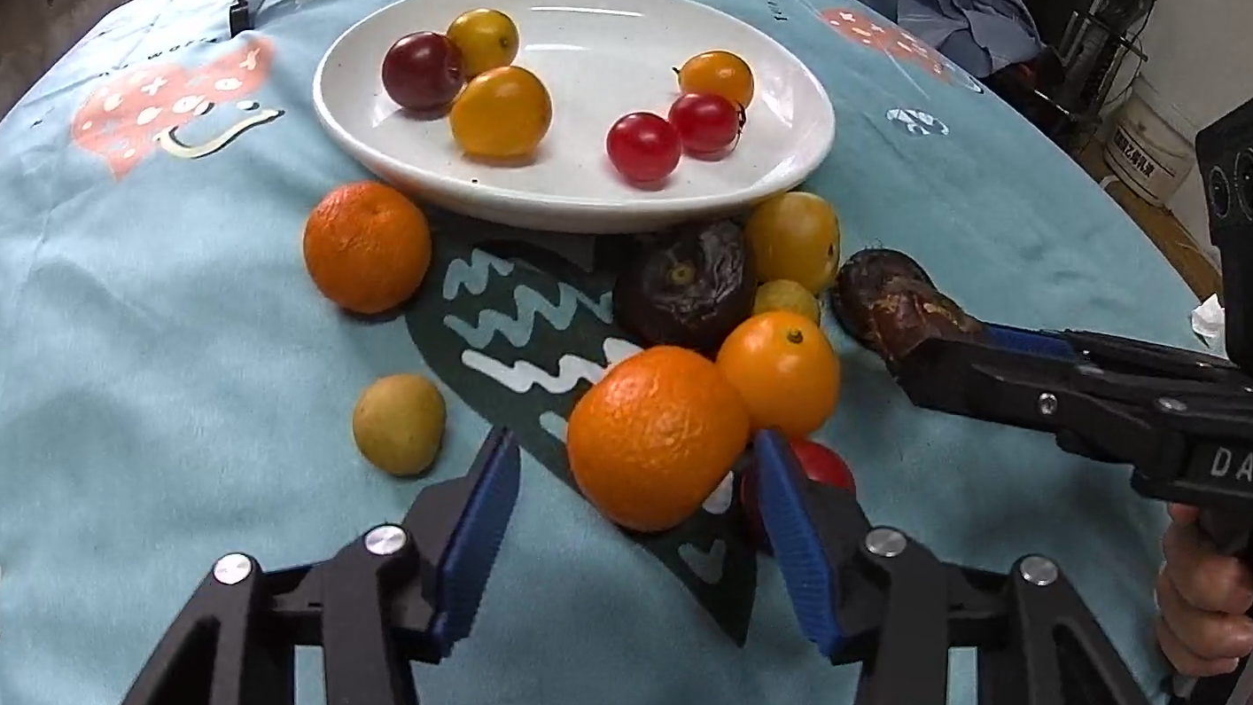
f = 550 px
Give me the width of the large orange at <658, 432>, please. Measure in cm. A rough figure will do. 4 cm
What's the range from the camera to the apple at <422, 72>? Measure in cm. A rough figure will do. 22 cm
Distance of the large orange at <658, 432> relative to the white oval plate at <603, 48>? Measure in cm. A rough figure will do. 27 cm
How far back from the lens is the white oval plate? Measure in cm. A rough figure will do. 31 cm
